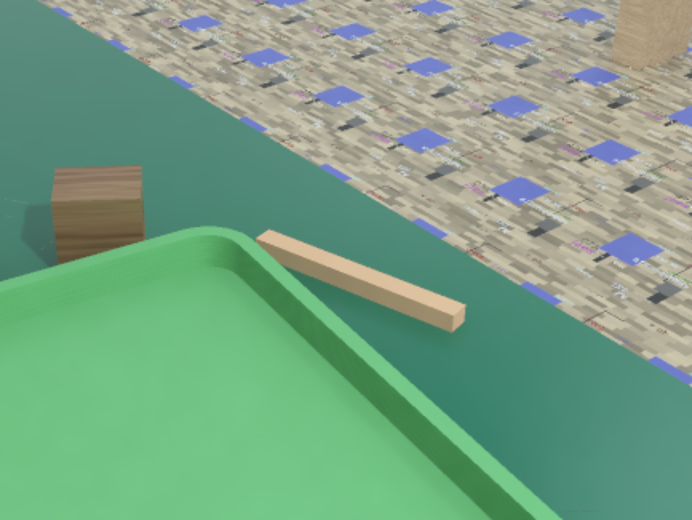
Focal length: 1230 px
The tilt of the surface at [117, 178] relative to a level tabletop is 0°.
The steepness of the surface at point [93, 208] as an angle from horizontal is 88°.
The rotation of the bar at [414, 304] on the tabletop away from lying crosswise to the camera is 34°.
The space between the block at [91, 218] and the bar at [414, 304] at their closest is 61 millimetres.
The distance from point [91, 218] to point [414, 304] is 174 millimetres.
